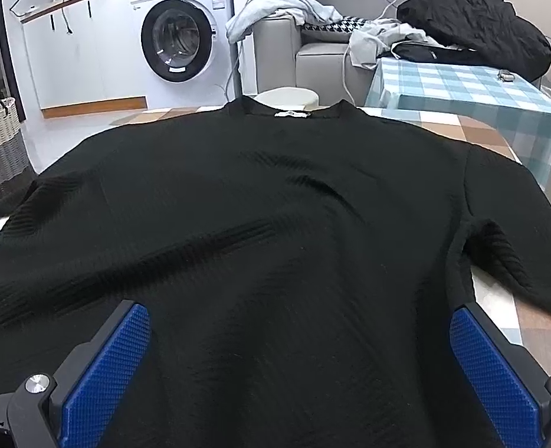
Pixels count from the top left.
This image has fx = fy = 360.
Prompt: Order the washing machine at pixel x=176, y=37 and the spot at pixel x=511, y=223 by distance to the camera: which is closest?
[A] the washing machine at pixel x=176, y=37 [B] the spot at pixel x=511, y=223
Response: B

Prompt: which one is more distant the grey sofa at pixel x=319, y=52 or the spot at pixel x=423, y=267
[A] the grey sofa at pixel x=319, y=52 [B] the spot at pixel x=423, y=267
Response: A

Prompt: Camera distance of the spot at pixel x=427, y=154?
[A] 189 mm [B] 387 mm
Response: B

